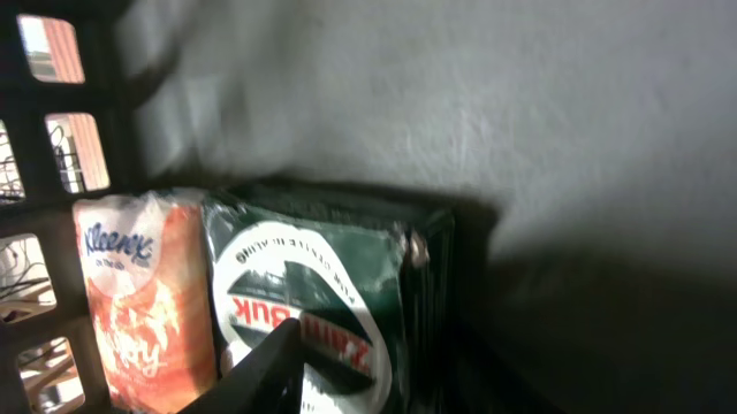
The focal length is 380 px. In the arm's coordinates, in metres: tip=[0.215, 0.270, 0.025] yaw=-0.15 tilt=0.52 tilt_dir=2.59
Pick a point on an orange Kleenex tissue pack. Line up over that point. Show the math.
Orange Kleenex tissue pack: at (144, 300)
Going straight down, the gripper lands at: (367, 339)
Gap right in the picture ≈ -0.050 m
Gap up in the picture ≈ 0.011 m
Picture right, in the arm's axes = (cos(yaw), sin(yaw)) = (cos(-0.15), sin(-0.15)) = (0.989, -0.149)
Picture up, in the arm's axes = (-sin(yaw), cos(yaw)) = (0.149, 0.989)
Move = gap right × picture right + gap up × picture up = -0.050 × (0.989, -0.149) + 0.011 × (0.149, 0.989) = (-0.048, 0.018) m
New position = tip + move = (0.215, 0.270) + (-0.048, 0.018) = (0.167, 0.288) m
Length of the move = √((-0.048)² + 0.018²) = 0.051 m
Already lined up (within 0.02 m)? 0.051 ≥ 0.02, so no
